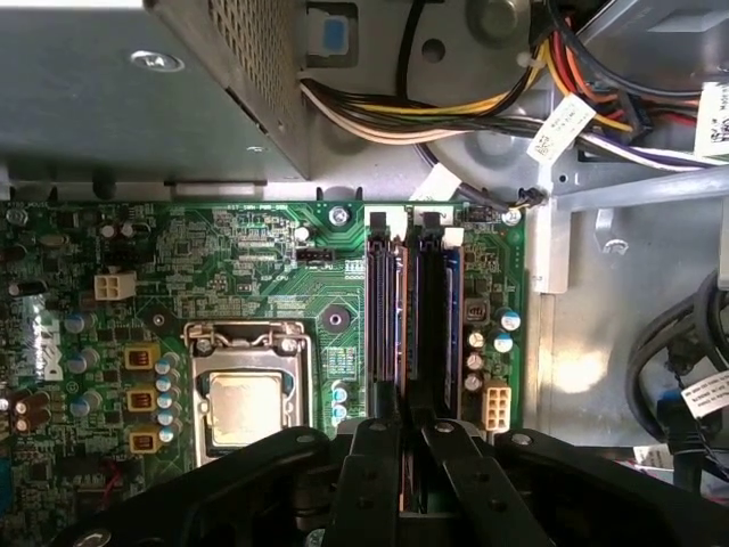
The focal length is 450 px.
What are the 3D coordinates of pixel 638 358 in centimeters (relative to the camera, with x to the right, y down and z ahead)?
(12.6, 3.7, 20.6)

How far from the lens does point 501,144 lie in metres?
0.20

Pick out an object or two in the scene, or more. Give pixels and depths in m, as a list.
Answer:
- processor socket (245, 405): 0.190 m
- green motherboard (228, 262): 0.188 m
- grey power supply box (114, 90): 0.069 m

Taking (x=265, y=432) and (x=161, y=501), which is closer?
(x=161, y=501)

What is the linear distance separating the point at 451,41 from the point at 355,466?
175 millimetres

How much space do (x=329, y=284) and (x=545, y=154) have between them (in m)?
0.10

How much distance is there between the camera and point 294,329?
7.49 inches

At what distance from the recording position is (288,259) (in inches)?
7.44

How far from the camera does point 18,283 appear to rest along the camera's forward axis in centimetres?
18.7

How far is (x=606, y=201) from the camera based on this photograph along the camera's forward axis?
0.15 meters

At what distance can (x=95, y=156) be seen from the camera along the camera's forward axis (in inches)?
5.16

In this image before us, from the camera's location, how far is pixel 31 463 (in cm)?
19.5

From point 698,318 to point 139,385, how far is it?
0.782 feet

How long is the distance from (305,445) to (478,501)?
0.04 metres

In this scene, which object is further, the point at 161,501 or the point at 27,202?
the point at 27,202

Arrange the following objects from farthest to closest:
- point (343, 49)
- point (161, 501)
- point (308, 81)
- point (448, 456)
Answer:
point (343, 49)
point (308, 81)
point (448, 456)
point (161, 501)

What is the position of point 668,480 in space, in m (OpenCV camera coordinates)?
(0.126, 0.084, 0.186)

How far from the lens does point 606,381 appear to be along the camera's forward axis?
215mm
